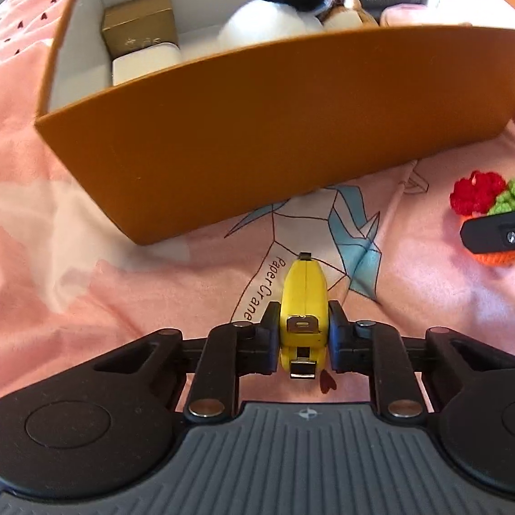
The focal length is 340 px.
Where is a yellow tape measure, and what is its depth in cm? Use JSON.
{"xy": [305, 311], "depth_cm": 12.9}
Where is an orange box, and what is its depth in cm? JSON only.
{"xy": [288, 144], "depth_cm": 16.0}
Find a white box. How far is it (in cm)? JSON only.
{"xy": [144, 62], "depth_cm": 21.6}
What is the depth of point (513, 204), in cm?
15.5
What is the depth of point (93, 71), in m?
0.167
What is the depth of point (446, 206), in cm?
20.2
